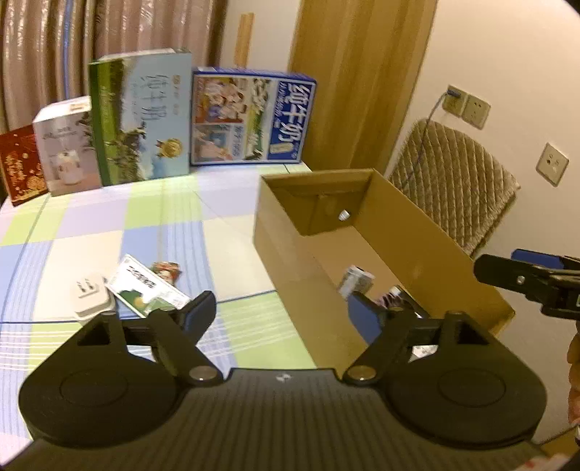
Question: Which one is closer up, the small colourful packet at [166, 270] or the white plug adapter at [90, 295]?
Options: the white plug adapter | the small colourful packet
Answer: the white plug adapter

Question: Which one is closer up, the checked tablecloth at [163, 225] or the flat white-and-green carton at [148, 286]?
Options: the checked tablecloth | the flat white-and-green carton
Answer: the flat white-and-green carton

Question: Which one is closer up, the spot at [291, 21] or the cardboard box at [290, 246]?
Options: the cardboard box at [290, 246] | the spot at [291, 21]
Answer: the cardboard box at [290, 246]

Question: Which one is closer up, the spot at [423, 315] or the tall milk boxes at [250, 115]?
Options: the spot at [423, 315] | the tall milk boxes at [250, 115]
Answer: the spot at [423, 315]

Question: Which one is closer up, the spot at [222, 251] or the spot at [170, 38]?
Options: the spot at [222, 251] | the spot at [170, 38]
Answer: the spot at [222, 251]

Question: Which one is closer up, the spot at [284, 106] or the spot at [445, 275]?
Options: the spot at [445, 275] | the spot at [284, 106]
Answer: the spot at [445, 275]

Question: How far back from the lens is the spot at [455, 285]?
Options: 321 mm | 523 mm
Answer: 321 mm

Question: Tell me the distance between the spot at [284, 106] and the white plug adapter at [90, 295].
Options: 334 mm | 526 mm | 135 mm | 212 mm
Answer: 526 mm

